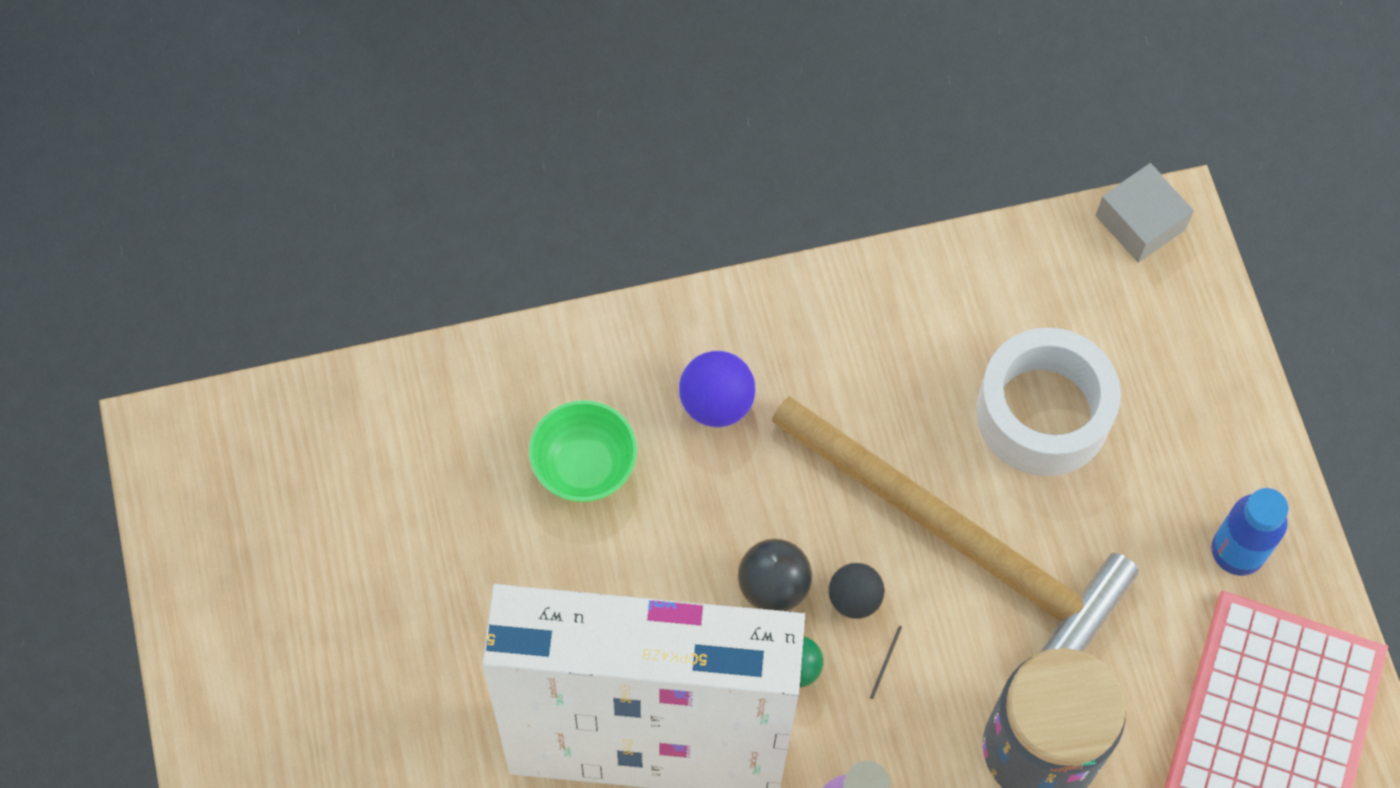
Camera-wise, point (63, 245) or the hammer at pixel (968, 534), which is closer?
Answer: The hammer at pixel (968, 534).
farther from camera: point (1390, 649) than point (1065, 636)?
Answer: Yes.
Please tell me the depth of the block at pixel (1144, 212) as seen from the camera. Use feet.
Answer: 6.1 ft.
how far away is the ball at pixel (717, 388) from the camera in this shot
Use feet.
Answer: 5.8 ft.
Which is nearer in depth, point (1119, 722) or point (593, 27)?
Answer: Point (1119, 722).
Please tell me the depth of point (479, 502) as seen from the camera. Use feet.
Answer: 5.9 ft.
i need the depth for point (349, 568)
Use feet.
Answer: 5.8 ft.
